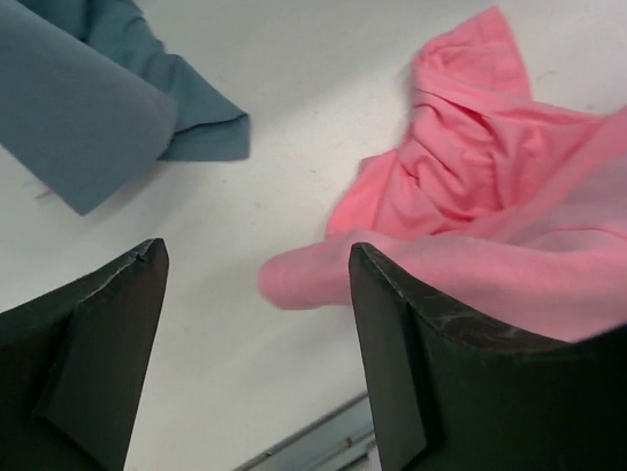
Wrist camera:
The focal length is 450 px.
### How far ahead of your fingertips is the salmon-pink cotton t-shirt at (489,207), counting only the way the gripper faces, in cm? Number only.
17.1

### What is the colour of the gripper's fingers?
The gripper's fingers are black.

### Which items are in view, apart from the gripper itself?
A pink cloth, a grey-blue cloth and a pale surface

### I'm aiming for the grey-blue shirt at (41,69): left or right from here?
left

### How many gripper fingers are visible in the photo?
Two

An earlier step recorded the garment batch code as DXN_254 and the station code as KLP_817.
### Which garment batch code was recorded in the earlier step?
DXN_254

